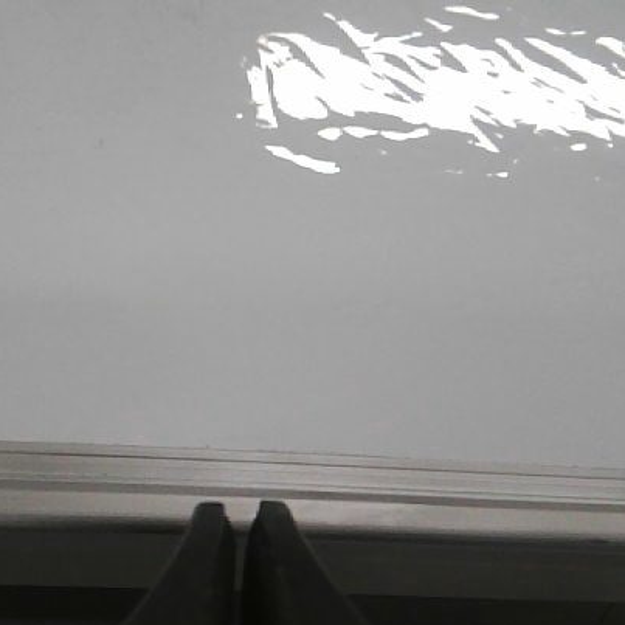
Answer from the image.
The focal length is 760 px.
In the gripper's frame, the whiteboard @ x=211, y=279 sits relative to its pointing line, up or down, at 21 millimetres up.
Looking down the gripper's axis, the fingertips are behind the whiteboard @ x=211, y=279 by 81 millimetres.
